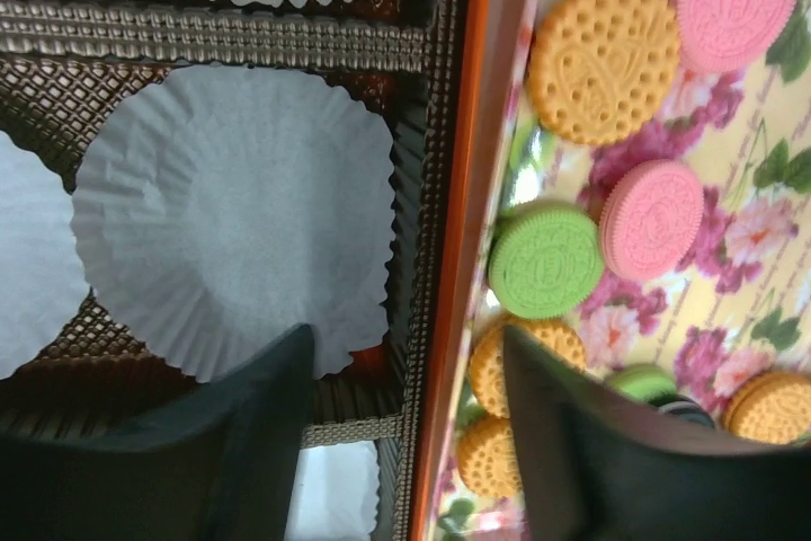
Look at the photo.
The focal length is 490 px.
**Should the end effector go left or right so it's aligned with the orange cookie at column 603, row 68? Tell me briefly.**
Right.

**Is the flower-printed rectangular tray at column 762, row 303 to the gripper's left or to its right? Tell me briefly.**
Right for the flower-printed rectangular tray at column 762, row 303.

**What's the forward offset of the orange cookie at column 603, row 68 from the fingertips along the tool axis? Tell me briefly.**
0.059 meters forward.

**How much farther forward along the gripper's pointing direction is the flower-printed rectangular tray at column 762, row 303 than the fingertips? Tell me briefly.**
Approximately 0.053 meters.

